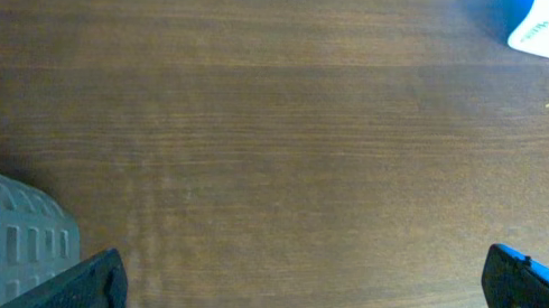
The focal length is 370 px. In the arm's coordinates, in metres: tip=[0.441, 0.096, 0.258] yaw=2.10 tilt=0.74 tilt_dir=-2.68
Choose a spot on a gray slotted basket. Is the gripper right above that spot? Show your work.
Gray slotted basket: pixel (12, 233)
Where the gripper would land: (289, 248)
Offset right in the picture ≈ -0.180 m
Offset up in the picture ≈ 0.009 m
Picture right, in the arm's axes = (cos(yaw), sin(yaw)) = (cos(2.10), sin(2.10)) = (-0.505, 0.863)
Picture up, in the arm's axes = (-sin(yaw), cos(yaw)) = (-0.863, -0.505)
Move = offset right × picture right + offset up × picture up = -0.180 × (-0.505, 0.863) + 0.009 × (-0.863, -0.505) = (0.083, -0.160) m
Goal = tip + move = (0.441, 0.096) + (0.083, -0.160) = (0.524, -0.064) m
Distance to move = √(0.083² + (-0.160)²) = 0.180 m
Lined up (within 0.02 m)? 0.180 ≥ 0.02, so no
